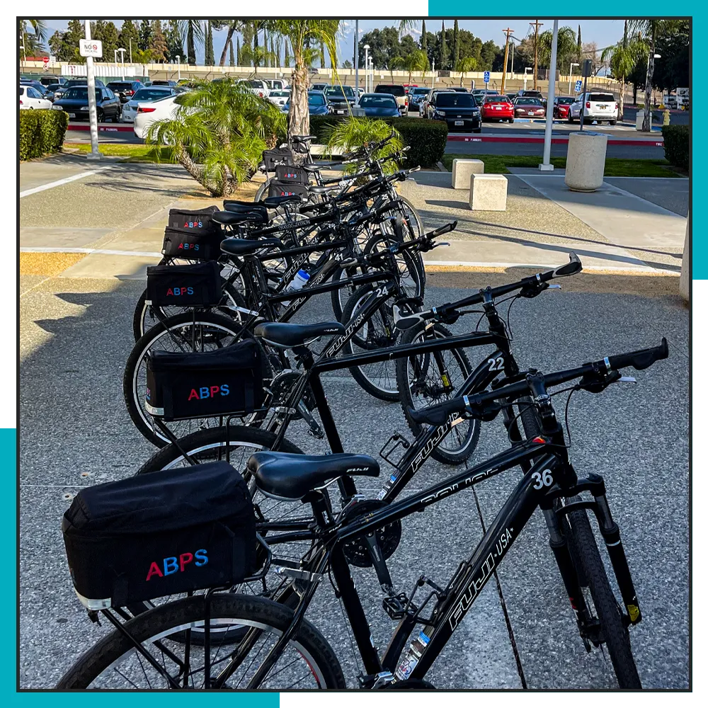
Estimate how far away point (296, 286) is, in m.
5.26
